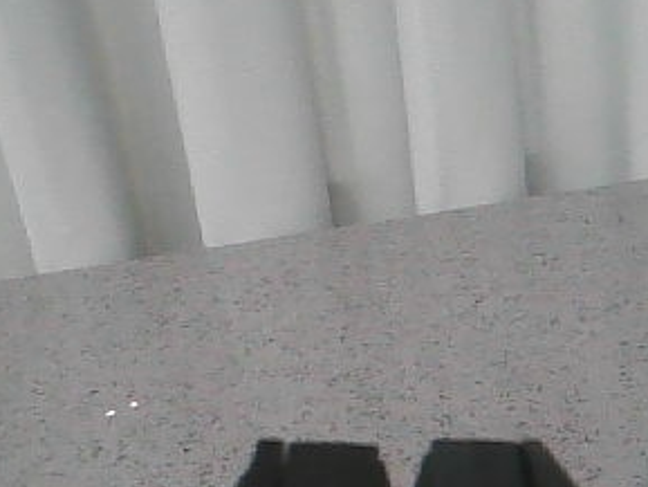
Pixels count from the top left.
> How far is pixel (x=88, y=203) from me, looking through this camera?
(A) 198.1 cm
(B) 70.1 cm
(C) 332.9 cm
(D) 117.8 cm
(B) 70.1 cm
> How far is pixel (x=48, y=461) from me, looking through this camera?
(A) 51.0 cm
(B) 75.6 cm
(A) 51.0 cm
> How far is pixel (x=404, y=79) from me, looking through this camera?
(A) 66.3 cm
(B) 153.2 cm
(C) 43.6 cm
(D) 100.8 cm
(A) 66.3 cm
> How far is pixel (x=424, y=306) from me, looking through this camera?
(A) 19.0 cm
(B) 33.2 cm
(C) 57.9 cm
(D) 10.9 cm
(C) 57.9 cm
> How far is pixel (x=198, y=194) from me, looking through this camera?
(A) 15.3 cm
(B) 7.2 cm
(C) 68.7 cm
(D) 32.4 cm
(C) 68.7 cm
